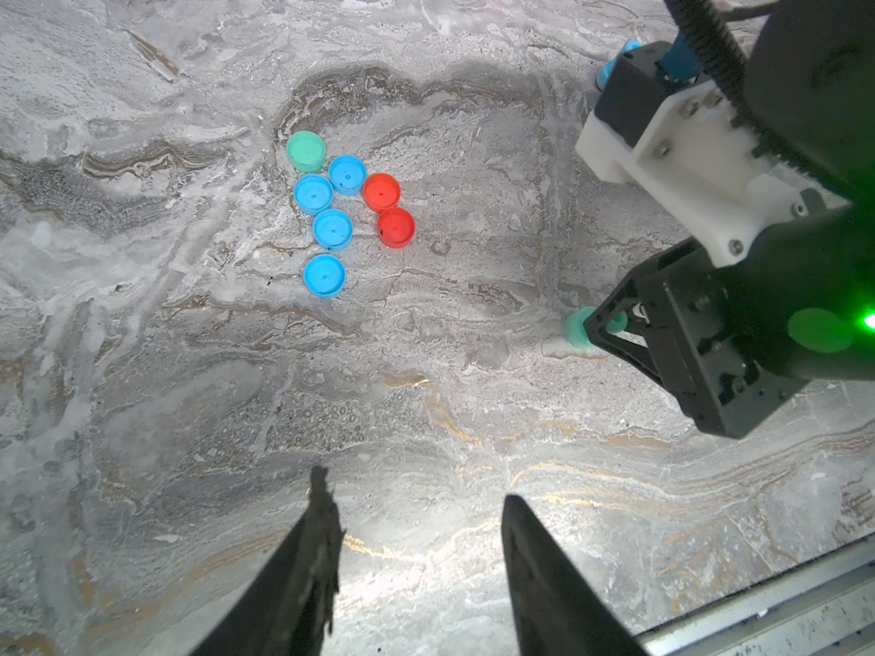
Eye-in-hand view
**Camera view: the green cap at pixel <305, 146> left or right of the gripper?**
Left

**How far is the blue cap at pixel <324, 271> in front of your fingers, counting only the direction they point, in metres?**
0.162m

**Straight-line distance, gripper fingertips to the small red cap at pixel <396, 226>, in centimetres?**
19.0cm

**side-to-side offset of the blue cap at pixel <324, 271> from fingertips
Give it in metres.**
0.062m left

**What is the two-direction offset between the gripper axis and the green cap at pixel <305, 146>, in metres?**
0.081m left, 0.066m up

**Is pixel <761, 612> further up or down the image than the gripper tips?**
Down

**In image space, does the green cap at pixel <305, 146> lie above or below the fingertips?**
Above

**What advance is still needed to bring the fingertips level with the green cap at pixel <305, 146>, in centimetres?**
21.8cm

